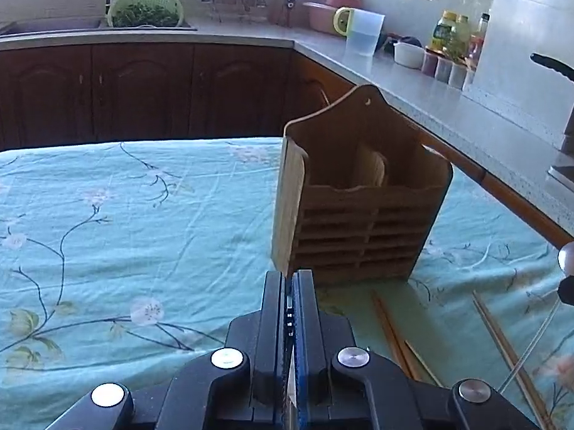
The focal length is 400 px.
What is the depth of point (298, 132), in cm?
37.2
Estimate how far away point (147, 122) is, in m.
1.312
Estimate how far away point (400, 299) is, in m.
0.391
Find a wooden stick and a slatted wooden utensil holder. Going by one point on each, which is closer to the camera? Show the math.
Wooden stick: at (529, 392), depth: about 27.7 cm
Slatted wooden utensil holder: at (362, 191), depth: about 33.6 cm
Depths: 27.7 < 33.6
Closer: wooden stick
